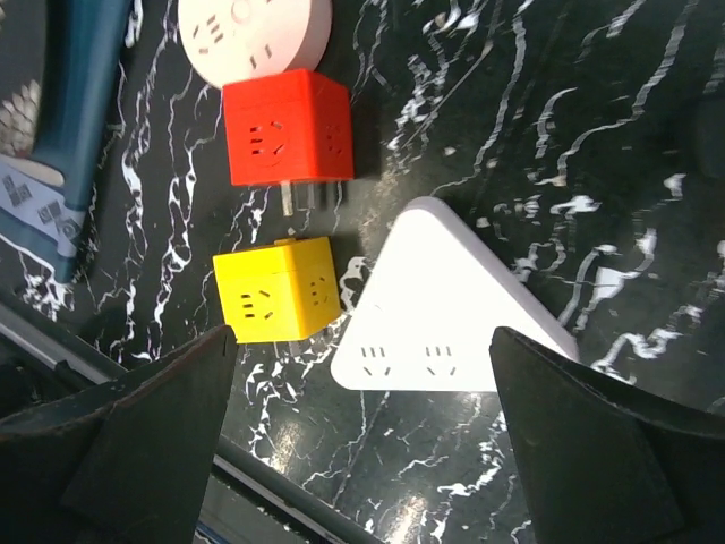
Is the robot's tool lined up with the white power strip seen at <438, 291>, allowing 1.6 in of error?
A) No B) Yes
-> A) No
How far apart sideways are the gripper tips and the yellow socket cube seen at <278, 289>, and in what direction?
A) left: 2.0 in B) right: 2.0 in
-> A) left: 2.0 in
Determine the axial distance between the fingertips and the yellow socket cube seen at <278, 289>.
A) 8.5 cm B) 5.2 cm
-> A) 8.5 cm
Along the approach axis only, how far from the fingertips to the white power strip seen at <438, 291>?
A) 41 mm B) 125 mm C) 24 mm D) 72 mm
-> D) 72 mm
